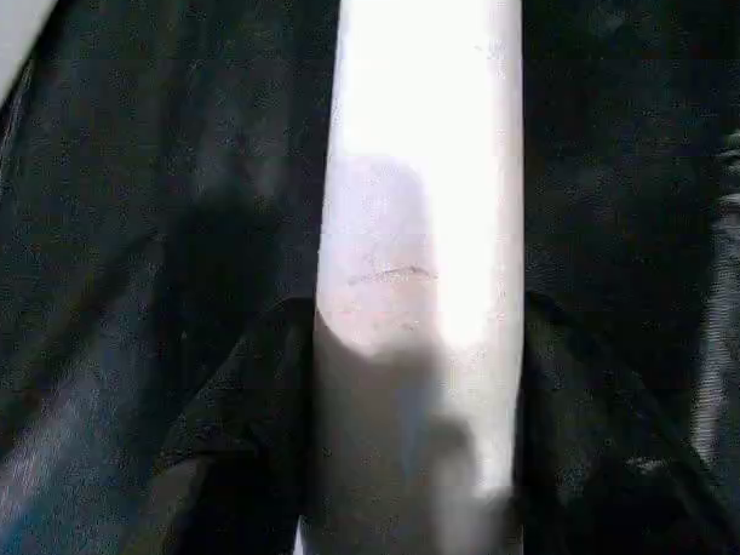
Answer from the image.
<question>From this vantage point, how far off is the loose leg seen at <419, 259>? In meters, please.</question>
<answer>0.075 meters</answer>
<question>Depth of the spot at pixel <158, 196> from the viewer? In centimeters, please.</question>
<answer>13.8 centimeters</answer>
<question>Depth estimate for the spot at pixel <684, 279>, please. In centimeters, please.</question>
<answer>10.1 centimeters</answer>
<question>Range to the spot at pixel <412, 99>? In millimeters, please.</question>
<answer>81 millimeters</answer>
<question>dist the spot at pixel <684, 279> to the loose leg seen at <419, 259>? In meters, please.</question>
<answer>0.064 meters</answer>
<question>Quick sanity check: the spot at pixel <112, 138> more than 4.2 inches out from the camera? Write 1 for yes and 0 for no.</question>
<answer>1</answer>
